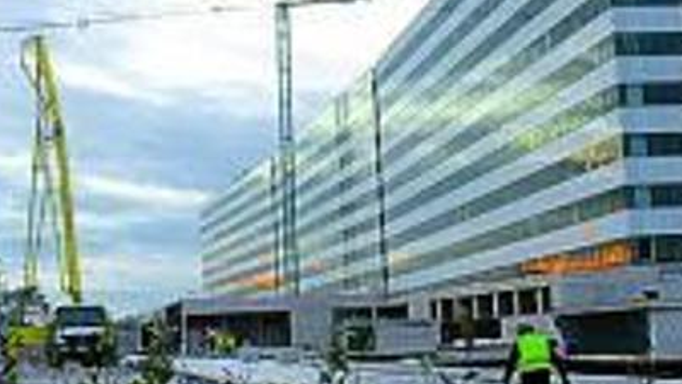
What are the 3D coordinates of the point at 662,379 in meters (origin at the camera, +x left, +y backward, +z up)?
(-6.92, -36.90, -4.04)

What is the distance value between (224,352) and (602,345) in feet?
38.7

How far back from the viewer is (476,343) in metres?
76.7

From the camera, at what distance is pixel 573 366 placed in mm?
49772

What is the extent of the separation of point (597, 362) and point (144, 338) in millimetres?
45657

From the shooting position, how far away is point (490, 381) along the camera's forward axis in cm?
2806

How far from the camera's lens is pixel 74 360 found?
6218mm

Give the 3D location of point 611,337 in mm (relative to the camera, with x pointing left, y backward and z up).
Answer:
(-8028, -50851, -4305)

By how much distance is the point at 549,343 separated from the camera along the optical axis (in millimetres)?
24069

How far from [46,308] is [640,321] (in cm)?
4291

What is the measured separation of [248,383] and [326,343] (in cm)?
130

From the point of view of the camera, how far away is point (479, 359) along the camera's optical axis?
5491cm

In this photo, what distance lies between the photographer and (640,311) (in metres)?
47.9

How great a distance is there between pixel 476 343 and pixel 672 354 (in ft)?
102

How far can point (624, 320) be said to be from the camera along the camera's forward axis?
49.5 m

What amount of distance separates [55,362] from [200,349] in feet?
215

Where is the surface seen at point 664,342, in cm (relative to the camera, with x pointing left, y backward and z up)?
(-871, -4620, -405)

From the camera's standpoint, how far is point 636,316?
48215mm
